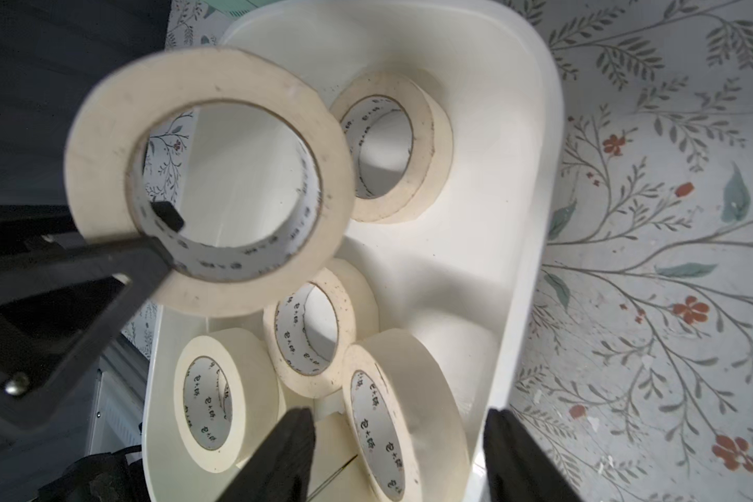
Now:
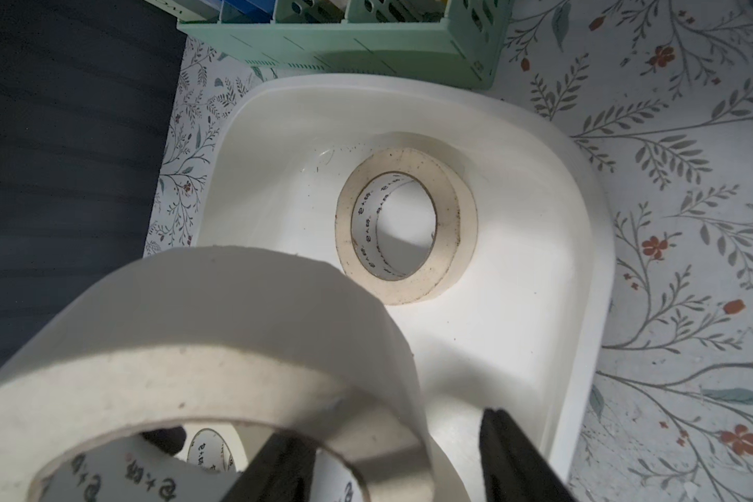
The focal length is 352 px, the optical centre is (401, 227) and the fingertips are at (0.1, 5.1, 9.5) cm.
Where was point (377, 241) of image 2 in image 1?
[359, 170]
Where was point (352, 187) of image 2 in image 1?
[334, 112]
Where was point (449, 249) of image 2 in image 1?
[424, 160]
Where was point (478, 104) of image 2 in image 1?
[449, 2]
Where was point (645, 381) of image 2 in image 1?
[606, 269]
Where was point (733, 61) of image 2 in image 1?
out of view
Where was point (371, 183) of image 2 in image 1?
[352, 110]
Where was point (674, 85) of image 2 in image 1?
out of view
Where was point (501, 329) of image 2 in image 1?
[476, 239]
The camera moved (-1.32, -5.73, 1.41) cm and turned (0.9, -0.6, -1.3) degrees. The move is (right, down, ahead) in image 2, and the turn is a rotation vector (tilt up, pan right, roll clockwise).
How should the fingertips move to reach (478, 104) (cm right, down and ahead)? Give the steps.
Same point in image 1: (449, 2)
Lens distortion: small, but non-square pixels can throw off triangulation
Depth by eye ≈ 19.2 cm
Right of the camera ≈ 4.2 cm
Down from the camera ≈ -6.3 cm
From the fingertips = (right, down, depth) − fingertips = (4.2, -6.3, 19.2) − (0.1, 5.1, 9.5) = (4.1, -11.4, 9.7) cm
Is that point where the fingertips would close? no
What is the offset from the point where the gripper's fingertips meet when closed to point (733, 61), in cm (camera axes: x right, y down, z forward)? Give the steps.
Same point in image 1: out of view, so can't triangulate
Depth by eye ≈ 20.9 cm
Right of the camera ≈ 19.8 cm
Down from the camera ≈ -9.2 cm
From the fingertips = (right, down, depth) − fingertips = (19.8, -9.2, 20.9) − (0.1, 5.1, 9.5) = (19.7, -14.3, 11.4) cm
Is that point where the fingertips would close? no
